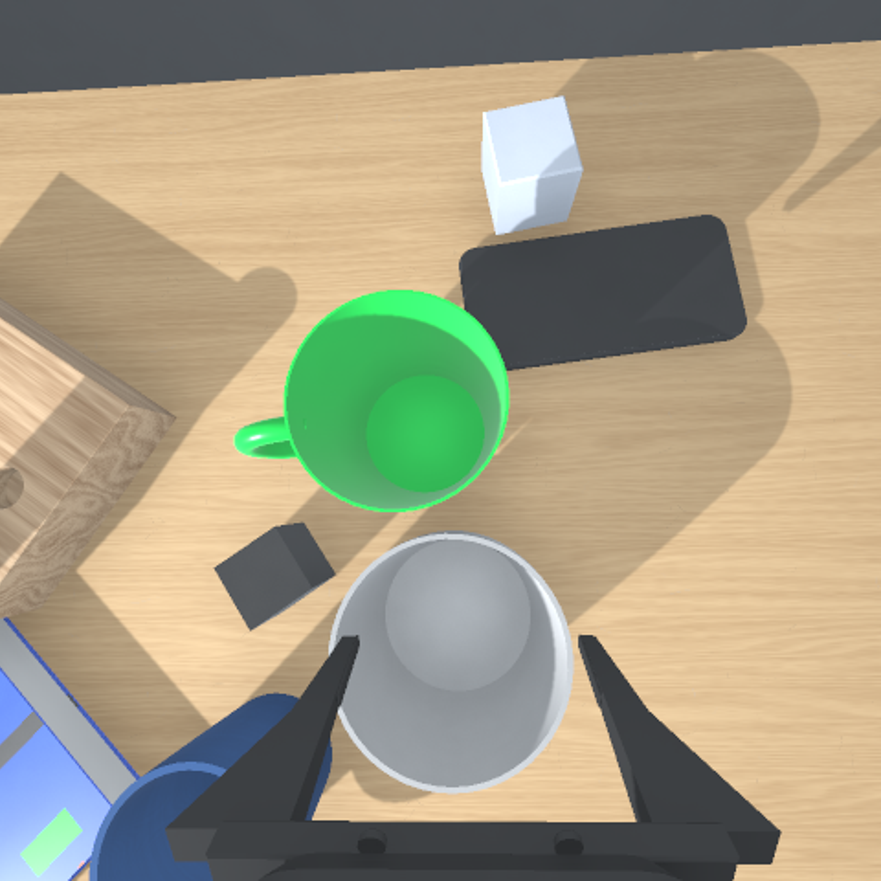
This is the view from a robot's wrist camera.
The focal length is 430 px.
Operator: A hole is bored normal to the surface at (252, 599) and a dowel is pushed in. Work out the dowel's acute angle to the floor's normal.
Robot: 0°
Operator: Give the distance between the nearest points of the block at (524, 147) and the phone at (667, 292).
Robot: 9 mm
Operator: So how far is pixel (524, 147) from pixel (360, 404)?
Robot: 161 mm
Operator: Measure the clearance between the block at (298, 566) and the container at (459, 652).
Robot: 25 mm
